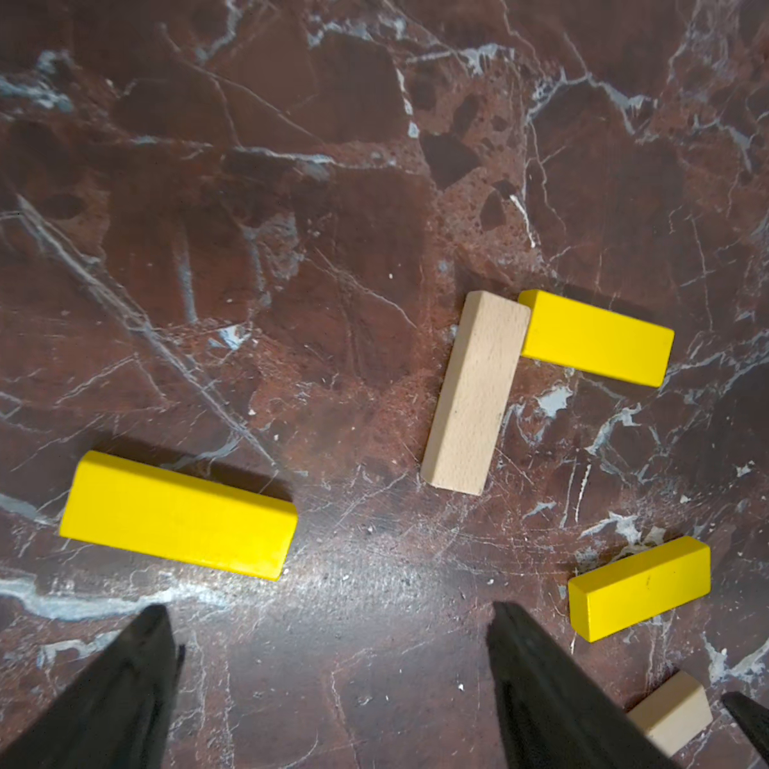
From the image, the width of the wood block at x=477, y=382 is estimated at 32 mm.
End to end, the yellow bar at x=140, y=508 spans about 89 mm.
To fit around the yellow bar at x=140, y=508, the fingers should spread 32 mm.
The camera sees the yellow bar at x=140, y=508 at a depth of 172 mm.
